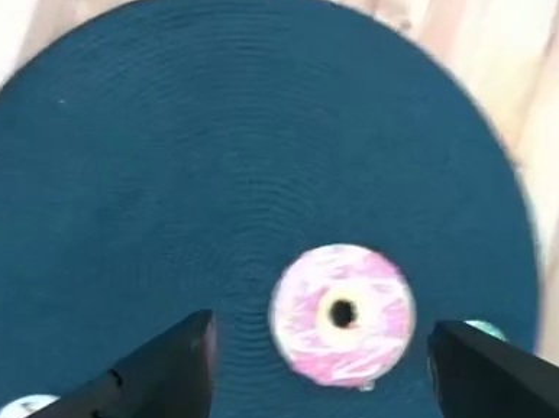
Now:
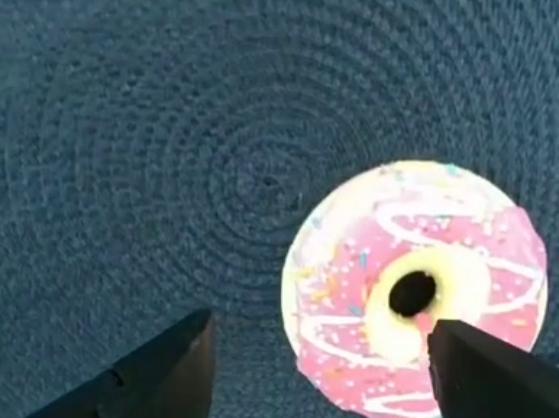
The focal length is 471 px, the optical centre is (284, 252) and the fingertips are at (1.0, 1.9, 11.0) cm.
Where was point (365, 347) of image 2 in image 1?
[322, 343]
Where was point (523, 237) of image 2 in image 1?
[382, 266]
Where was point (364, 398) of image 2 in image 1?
[333, 372]
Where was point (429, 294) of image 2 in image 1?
[352, 311]
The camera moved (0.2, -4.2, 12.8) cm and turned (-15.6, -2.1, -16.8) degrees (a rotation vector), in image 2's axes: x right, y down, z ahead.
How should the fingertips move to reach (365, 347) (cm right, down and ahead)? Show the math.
Same point in image 1: (322, 343)
Lens distortion: small
Corrected for the turn = (322, 343) rotated by (15.6, 2.1, 16.8) degrees = (329, 225)
Shift in y = 225 - 347 = -122 px
Pixels from centre = 225 - 252 = -27 px
Depth = (focal length × move down - pixels from centre × move ahead) / shift = (471 × (-4.2) - (-27) × 12.8) / (-122) = (-1978.2 - (-345.6)) / (-122) = -1632.6 / (-122) = 13.4 cm
Right of the camera = (x - centre x) × depth / focal length = (365 - 284) × 13.4 / 471 = 2.3 cm
Down from the camera = (y - centre y) × depth / focal length = (347 - 252) × 13.4 / 471 = 2.7 cm
Offset = (right, down, depth) - fingertips = (2.3, 2.7, 13.4) - (1.0, 1.9, 11.0) = (1.3, 0.8, 2.4) cm
Between the fingers? no
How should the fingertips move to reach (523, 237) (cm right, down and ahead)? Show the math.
Same point in image 1: (382, 266)
Lens distortion: small
Corrected for the turn = (382, 266) rotated by (15.6, 2.1, 16.8) degrees = (413, 169)
Shift in x = 413 - 523 = -110 px
Pixels from centre = 413 - 284 = 129 px
Depth = (focal length × move right - pixels from centre × move ahead) / shift = (471 × 0.2 - 129 × 12.8) / (-110) = (94.2 - 1651.2) / (-110) = -1557 / (-110) = 14.2 cm
Right of the camera = (x - centre x) × depth / focal length = (523 - 284) × 14.2 / 471 = 7.2 cm
Down from the camera = (y - centre y) × depth / focal length = (237 - 252) × 14.2 / 471 = -0.5 cm
Offset = (right, down, depth) - fingertips = (7.2, -0.5, 14.2) - (1.0, 1.9, 11.0) = (6.2, -2.4, 3.2) cm
Between the fingers? no
